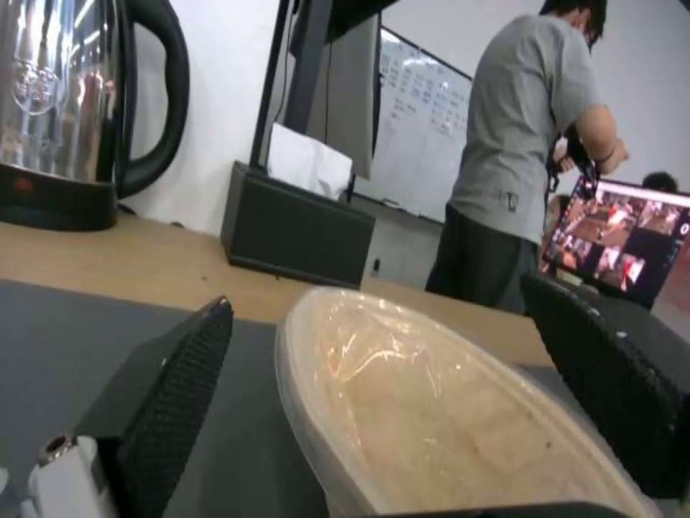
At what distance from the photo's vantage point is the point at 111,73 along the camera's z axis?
369 millimetres

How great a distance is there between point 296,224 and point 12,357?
321 millimetres

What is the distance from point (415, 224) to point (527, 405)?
9.296 feet

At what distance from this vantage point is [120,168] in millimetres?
413

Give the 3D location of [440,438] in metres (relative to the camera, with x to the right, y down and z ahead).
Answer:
(0.057, 0.079, 0.208)

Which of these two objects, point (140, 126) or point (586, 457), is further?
point (140, 126)

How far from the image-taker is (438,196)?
2812 mm

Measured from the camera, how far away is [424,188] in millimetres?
2760

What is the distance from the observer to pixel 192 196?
20.88 inches

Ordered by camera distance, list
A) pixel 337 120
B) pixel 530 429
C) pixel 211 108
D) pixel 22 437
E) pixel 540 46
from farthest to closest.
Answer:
1. pixel 337 120
2. pixel 540 46
3. pixel 211 108
4. pixel 530 429
5. pixel 22 437

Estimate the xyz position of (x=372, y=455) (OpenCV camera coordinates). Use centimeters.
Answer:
(1.5, 7.9, 19.0)

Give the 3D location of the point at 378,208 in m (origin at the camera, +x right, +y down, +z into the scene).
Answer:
(0.272, -0.331, 2.864)

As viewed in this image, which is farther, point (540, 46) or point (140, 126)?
point (540, 46)

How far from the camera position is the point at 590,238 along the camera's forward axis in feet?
5.08

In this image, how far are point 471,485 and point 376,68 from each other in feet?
4.94

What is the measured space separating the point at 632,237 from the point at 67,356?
178.0cm

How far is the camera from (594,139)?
1052 millimetres

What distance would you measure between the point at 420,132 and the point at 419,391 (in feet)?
8.54

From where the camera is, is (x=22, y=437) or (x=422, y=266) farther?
(x=422, y=266)

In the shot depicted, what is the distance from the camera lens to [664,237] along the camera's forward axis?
129.0cm

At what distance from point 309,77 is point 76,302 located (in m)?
0.52

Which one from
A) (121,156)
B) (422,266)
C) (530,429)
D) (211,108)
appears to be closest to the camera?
(530,429)

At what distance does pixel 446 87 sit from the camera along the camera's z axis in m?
2.64
